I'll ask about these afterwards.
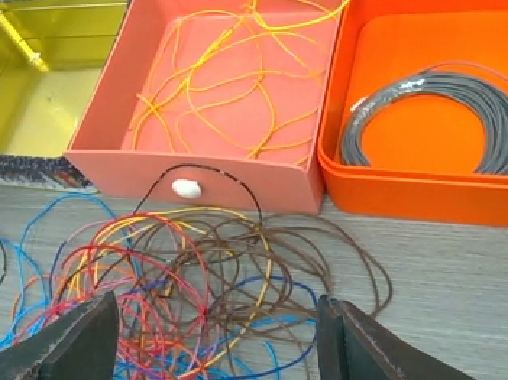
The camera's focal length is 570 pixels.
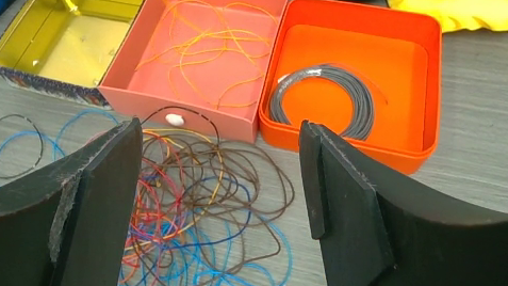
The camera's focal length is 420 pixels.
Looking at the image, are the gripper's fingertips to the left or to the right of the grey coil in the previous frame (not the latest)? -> Left
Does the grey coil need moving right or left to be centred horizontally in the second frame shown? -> Left
